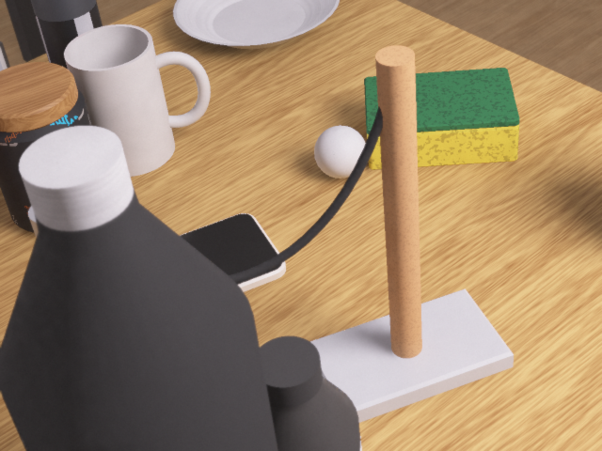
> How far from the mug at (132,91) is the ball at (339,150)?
approx. 16 cm
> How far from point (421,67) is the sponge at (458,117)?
approx. 14 cm
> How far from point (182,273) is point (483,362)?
approx. 33 cm
